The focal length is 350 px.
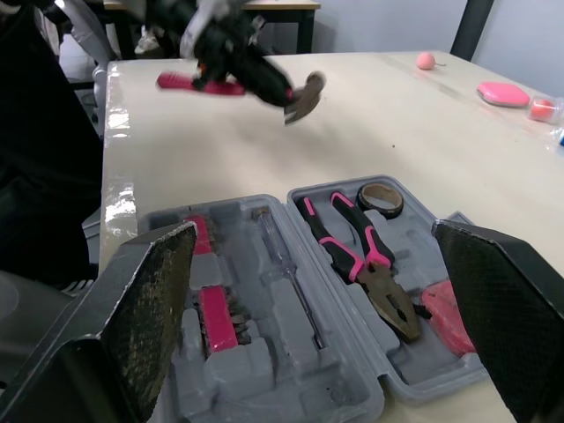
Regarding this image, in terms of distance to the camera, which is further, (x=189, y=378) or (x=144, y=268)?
(x=189, y=378)

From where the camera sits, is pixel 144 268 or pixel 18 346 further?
pixel 18 346

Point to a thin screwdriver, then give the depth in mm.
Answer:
[284,265], 258 mm

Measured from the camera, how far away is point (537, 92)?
2.156ft

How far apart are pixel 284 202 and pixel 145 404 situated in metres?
0.296

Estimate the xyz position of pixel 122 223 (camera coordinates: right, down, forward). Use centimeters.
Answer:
(-14.4, 1.2, 31.4)

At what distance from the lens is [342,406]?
0.602 feet

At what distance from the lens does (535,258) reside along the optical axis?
0.068 metres

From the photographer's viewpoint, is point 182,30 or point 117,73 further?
point 117,73

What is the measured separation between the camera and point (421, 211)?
31.5 centimetres

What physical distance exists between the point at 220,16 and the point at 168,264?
0.269m

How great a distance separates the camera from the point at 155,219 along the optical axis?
278 mm

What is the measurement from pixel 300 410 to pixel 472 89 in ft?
2.266

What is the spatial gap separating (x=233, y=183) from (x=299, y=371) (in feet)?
0.715

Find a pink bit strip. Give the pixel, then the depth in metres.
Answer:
(215, 308), 0.219 metres

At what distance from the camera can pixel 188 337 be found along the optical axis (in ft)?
0.678

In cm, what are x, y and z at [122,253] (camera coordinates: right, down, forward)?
(-3.2, 0.9, 6.9)

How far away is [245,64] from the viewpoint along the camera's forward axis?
307mm

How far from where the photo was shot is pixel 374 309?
8.97 inches
